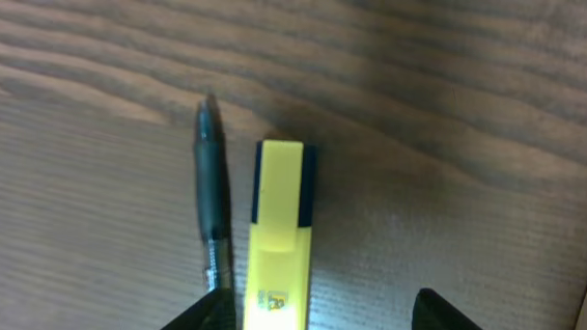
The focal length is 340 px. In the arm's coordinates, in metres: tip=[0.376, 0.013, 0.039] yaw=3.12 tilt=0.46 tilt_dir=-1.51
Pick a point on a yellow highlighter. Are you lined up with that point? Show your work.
Yellow highlighter: at (280, 237)
Spot straight below the gripper: (323, 266)
Error right in the picture ≈ -0.016 m
Error up in the picture ≈ 0.015 m
Picture right, in the arm's axes = (cos(yaw), sin(yaw)) = (cos(3.12), sin(3.12)) = (-1.000, 0.022)
Picture up, in the arm's axes = (-sin(yaw), cos(yaw)) = (-0.022, -1.000)
Move = error right × picture right + error up × picture up = -0.016 × (-1.000, 0.022) + 0.015 × (-0.022, -1.000) = (0.016, -0.015) m
Goal = tip + move = (0.376, 0.013) + (0.016, -0.015) = (0.392, -0.002) m
Length of the move = √(0.016² + (-0.015)²) = 0.022 m
Lined up (within 0.02 m)? 0.022 ≥ 0.02, so no
